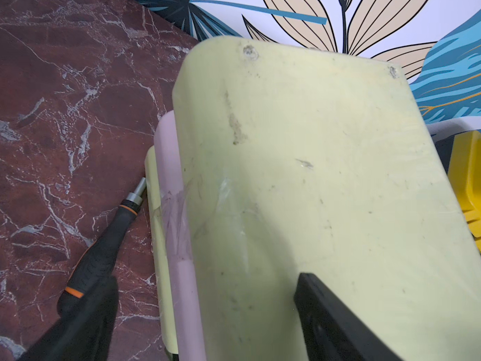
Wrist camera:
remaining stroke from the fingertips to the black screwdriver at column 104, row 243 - 4.9 inches.
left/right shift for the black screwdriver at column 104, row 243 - Left: 4.4 inches.
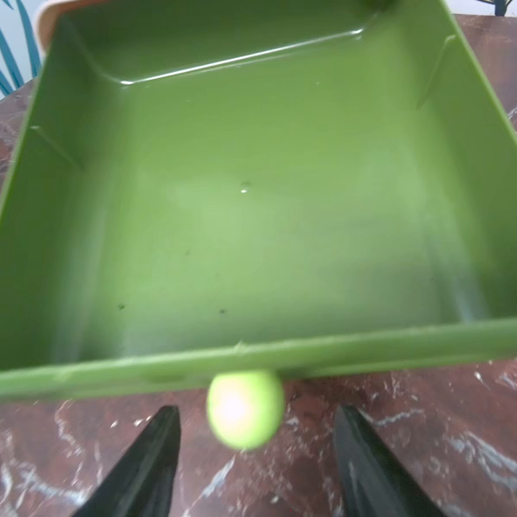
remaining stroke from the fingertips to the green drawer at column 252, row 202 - 3.2 inches.
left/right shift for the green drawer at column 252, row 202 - Left: 0.1 inches.
